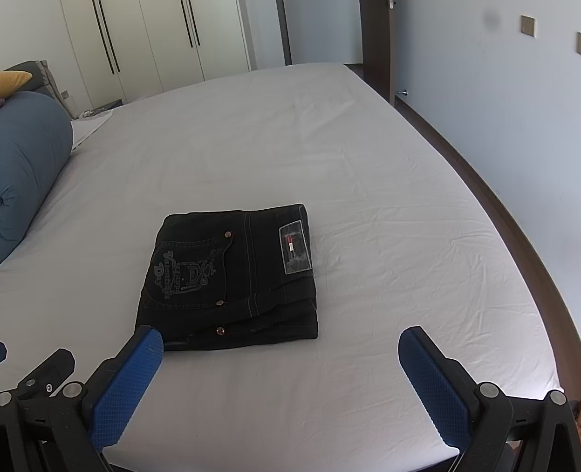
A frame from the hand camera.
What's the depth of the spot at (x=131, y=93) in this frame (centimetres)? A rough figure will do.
212 centimetres.
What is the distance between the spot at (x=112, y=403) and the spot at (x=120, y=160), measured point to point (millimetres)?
932 millimetres.
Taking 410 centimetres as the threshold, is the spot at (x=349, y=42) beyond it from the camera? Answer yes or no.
No.
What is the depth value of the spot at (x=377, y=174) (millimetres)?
568 millimetres.
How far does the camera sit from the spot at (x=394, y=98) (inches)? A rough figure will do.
86 inches.
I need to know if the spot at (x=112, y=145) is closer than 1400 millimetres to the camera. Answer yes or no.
Yes.
